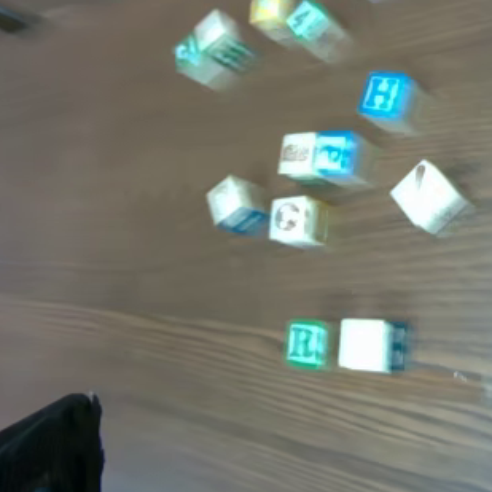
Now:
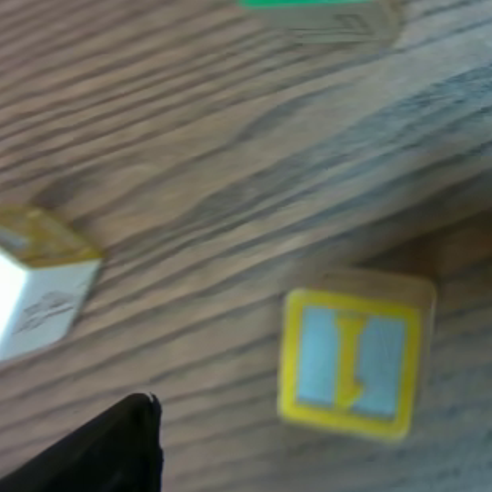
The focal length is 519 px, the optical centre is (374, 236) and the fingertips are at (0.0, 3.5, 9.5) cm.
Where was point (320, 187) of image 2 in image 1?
out of view
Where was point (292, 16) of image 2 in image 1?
out of view
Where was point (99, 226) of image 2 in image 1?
[472, 189]
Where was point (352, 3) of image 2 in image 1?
out of view
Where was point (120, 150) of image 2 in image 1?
out of view
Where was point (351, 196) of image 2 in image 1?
out of view
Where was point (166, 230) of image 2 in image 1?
out of view
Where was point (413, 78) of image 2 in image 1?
out of view
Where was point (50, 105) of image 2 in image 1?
[468, 131]
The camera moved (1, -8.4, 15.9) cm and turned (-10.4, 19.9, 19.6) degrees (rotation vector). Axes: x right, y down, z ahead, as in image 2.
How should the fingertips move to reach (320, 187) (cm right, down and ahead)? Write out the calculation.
Match in image 1: out of view, so can't triangulate
Depth ≈ 13.9 cm
Right of the camera = (x − centre x) × depth ÷ focal length = (320 − 374) × 13.9 ÷ 519 = -1.4 cm
Down from the camera = (y − centre y) × depth ÷ focal length = (187 − 236) × 13.9 ÷ 519 = -1.3 cm
From the fingertips = (right, down, depth) − fingertips = (-1.4, -1.3, 13.9) − (0.0, 3.5, 9.5) = (-1.4, -4.8, 4.4) cm
Between the fingers? no
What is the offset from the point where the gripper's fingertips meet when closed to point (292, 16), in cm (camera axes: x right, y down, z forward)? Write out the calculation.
Match in image 1: out of view, so can't triangulate
Depth ≈ 11.3 cm
Right of the camera = (x − centre x) × depth ÷ focal length = (292 − 374) × 11.3 ÷ 519 = -1.8 cm
Down from the camera = (y − centre y) × depth ÷ focal length = (16 − 236) × 11.3 ÷ 519 = -4.8 cm
From the fingertips = (right, down, depth) − fingertips = (-1.8, -4.8, 11.3) − (0.0, 3.5, 9.5) = (-1.8, -8.3, 1.8) cm
Between the fingers? no
